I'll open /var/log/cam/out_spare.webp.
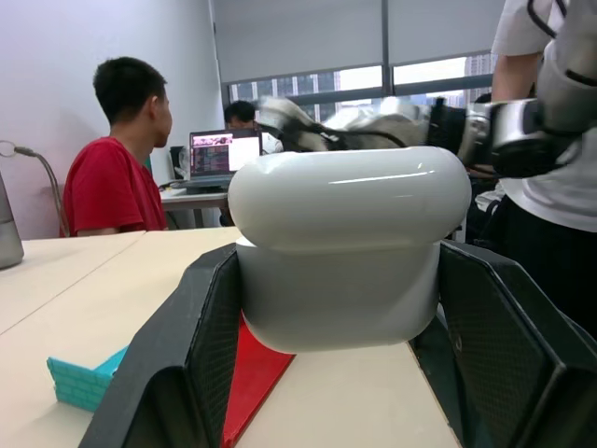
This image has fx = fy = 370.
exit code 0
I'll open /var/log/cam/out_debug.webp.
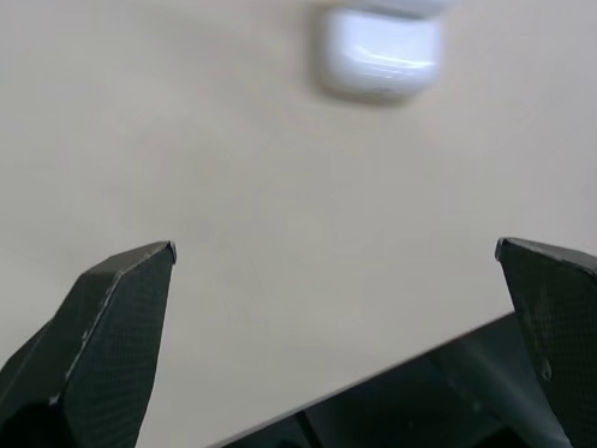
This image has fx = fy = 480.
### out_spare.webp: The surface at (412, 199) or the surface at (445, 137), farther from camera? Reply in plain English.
Comparing the surface at (445, 137) and the surface at (412, 199), the more distant object is the surface at (445, 137).

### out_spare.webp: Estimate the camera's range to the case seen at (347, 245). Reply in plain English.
The distance between the lens and the case seen at (347, 245) is 82 mm.

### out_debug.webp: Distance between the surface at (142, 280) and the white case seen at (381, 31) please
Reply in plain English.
A string stretched from the surface at (142, 280) to the white case seen at (381, 31) would measure 132 mm.

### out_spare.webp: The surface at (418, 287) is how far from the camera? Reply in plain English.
The distance between the lens and the surface at (418, 287) is 90 mm.

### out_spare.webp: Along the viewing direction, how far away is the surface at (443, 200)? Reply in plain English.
The camera's distance to the surface at (443, 200) comes out to 77 mm.

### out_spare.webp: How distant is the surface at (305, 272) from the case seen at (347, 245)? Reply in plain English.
The vector from the case seen at (347, 245) to the surface at (305, 272) has a length of 13 mm.

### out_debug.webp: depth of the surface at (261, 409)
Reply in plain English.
From where the picture was taken, the surface at (261, 409) is about 166 mm away.

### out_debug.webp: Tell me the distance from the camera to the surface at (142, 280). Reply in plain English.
The range from the camera to the surface at (142, 280) is 81 mm.

